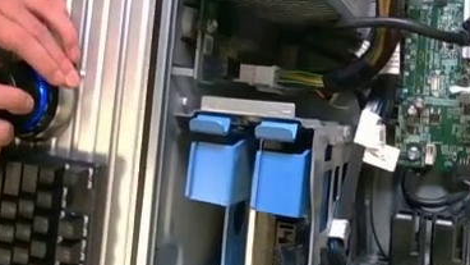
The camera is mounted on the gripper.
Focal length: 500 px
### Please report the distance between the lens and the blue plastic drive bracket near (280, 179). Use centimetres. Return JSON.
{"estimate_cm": 21.7}

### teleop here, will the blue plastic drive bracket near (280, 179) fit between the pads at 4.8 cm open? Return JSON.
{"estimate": true}

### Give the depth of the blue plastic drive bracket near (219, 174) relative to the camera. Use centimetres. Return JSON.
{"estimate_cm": 22.5}

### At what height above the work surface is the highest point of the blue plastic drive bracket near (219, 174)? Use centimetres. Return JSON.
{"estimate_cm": 15.8}

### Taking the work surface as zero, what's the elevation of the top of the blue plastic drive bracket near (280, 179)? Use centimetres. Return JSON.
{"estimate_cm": 15.7}

